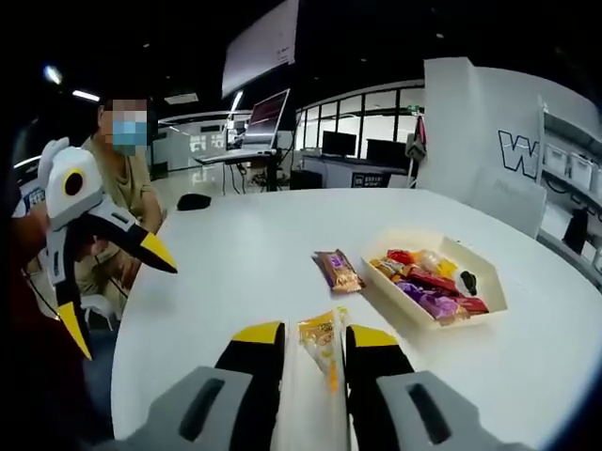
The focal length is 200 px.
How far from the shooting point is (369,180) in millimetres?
2156

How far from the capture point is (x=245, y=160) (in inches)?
25.14

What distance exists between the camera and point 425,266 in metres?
0.241

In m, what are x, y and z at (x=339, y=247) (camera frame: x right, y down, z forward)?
(0.043, 0.021, 0.315)

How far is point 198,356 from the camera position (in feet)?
0.401

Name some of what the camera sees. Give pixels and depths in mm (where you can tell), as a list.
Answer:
- yellow snack packet [321, 342]: 140 mm
- brown-purple packet [337, 270]: 230 mm
- tray [486, 279]
- person [113, 178]

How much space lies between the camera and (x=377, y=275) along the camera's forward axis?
0.201 metres

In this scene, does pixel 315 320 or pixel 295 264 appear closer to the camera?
pixel 315 320

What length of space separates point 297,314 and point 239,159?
22.98 inches

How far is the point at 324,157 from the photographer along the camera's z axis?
8.410ft

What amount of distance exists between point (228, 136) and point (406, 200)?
545.6 cm

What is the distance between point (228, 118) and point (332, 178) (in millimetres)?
4387

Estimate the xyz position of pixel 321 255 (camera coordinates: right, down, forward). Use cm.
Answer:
(1.2, 2.8, 26.7)

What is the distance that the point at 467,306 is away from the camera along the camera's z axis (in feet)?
0.514

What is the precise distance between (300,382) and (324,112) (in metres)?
5.545

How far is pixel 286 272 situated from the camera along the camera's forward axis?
0.247 metres

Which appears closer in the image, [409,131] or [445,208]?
[445,208]

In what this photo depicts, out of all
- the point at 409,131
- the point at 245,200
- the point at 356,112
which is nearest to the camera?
the point at 245,200
